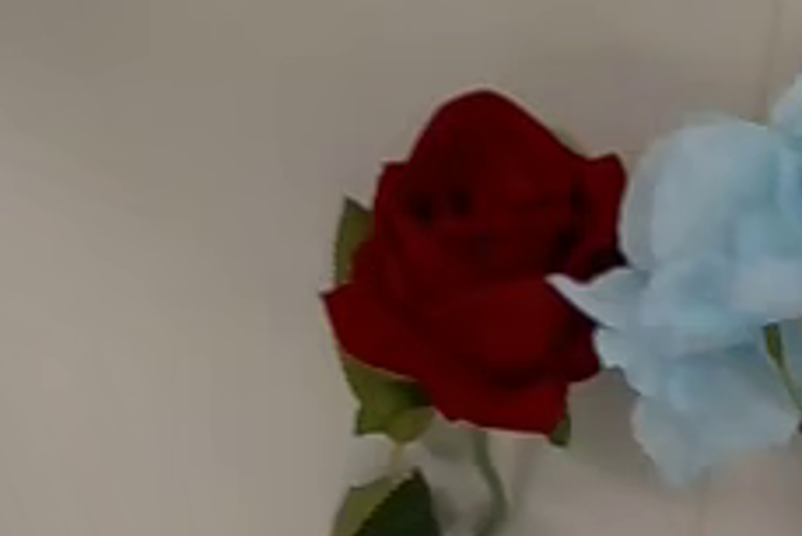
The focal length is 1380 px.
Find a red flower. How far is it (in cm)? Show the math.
Pixel: (457, 264)
Endpoints: (427, 395), (555, 138)
Apparent span = √((555 − 427)² + (395 − 138)²) = 287 px
Actual span ≈ 7.4 cm
Distance = focal length × actual span / apparent span = 1380 × 7.4 / 287 = 35.6 cm
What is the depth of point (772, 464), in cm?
37.5
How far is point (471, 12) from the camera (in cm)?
39.7
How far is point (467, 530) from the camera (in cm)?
44.0
